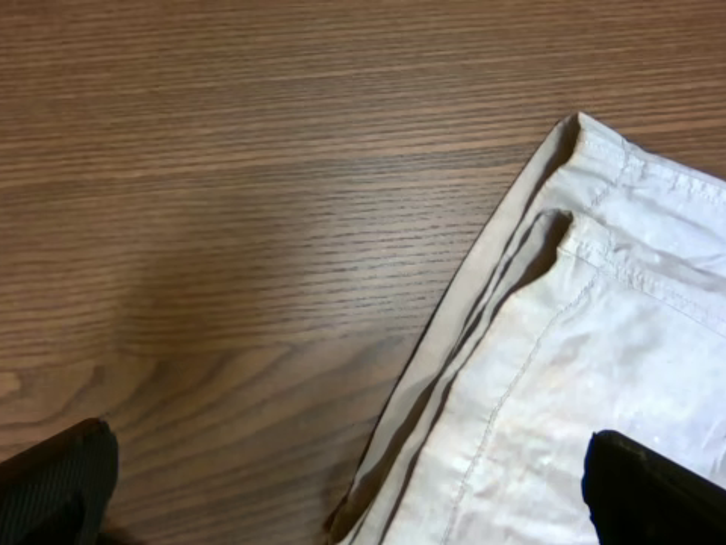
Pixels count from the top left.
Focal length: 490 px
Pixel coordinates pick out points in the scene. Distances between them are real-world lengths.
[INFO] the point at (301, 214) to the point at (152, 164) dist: 7.8cm.
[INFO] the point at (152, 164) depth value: 24.1cm.
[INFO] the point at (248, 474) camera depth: 24.2cm.
